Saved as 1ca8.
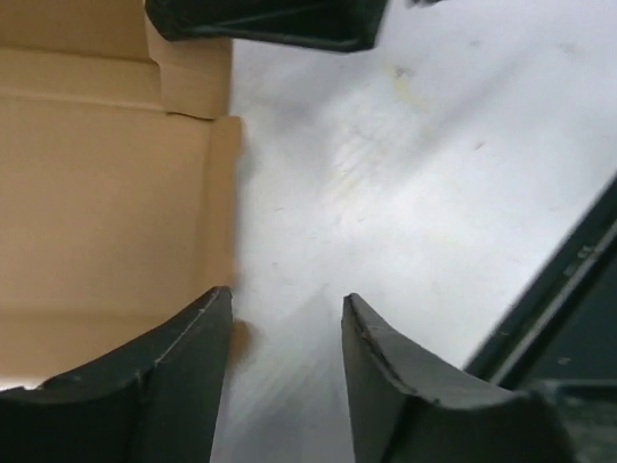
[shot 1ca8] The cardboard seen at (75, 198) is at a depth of 164 millimetres.
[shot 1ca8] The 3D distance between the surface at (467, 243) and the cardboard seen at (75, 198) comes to 156 millimetres.
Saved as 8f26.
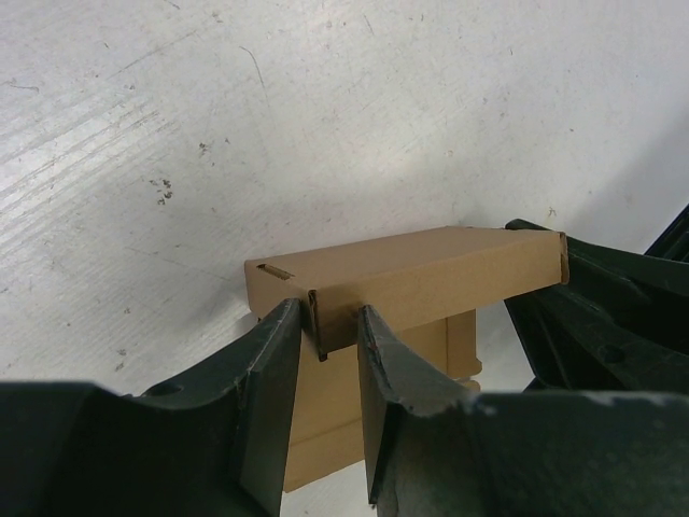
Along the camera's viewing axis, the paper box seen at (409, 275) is 158 millimetres out.
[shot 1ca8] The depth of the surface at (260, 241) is 173 millimetres.
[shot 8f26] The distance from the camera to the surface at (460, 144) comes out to 262 millimetres.
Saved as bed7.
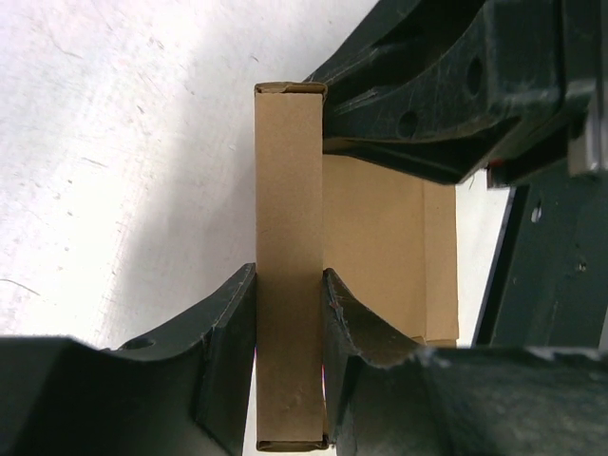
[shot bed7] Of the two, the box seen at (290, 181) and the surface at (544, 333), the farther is the surface at (544, 333).
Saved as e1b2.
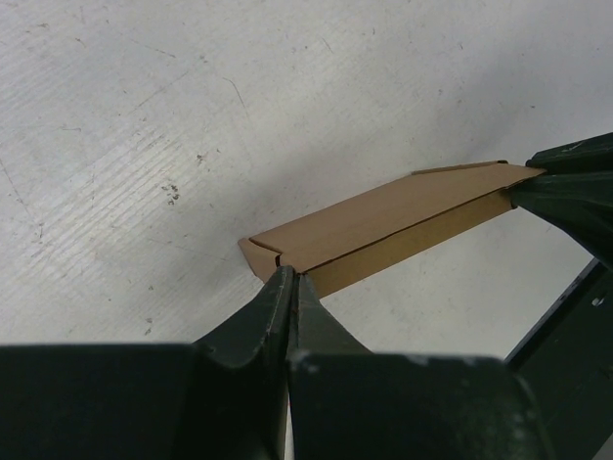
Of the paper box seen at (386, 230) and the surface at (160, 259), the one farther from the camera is the surface at (160, 259).
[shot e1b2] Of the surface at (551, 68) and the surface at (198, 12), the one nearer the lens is the surface at (198, 12).
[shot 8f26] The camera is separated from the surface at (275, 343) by 103 millimetres.
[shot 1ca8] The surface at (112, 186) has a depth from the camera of 168 millimetres.
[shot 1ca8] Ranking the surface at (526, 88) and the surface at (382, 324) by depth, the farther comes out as the surface at (526, 88).
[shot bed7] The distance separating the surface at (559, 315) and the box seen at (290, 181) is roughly 304 millimetres.
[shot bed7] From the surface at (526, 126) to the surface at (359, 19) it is 199 millimetres.
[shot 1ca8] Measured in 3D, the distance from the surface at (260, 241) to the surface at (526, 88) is 154 millimetres.
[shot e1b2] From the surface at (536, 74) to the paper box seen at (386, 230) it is 232 millimetres.
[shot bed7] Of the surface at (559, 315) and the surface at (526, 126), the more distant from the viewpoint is the surface at (559, 315).
